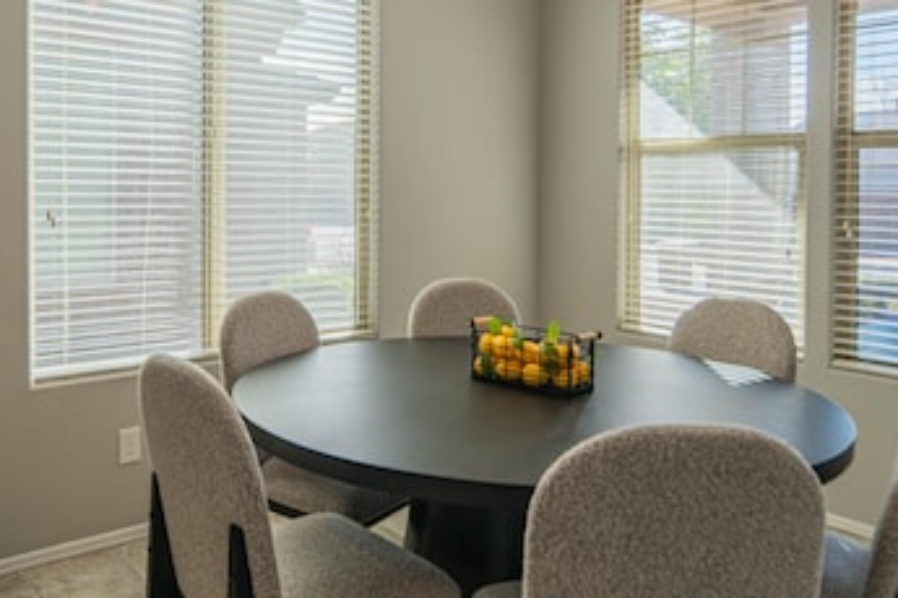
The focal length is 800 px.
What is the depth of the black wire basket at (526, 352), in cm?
200.0
